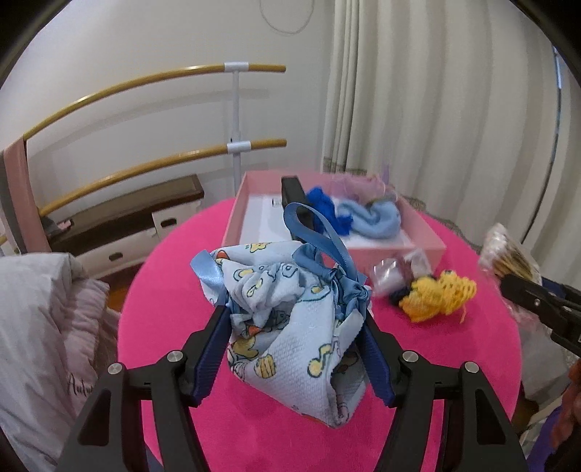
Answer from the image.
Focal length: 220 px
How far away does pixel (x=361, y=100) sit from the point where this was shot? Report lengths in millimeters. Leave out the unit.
994
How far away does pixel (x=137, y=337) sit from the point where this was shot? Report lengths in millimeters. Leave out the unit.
204
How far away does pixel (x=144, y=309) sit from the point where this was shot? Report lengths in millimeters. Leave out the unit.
234
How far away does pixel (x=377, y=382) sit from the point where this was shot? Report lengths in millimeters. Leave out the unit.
70
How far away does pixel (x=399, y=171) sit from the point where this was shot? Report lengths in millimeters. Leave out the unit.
1029
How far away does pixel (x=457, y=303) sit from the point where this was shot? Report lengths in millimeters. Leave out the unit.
207
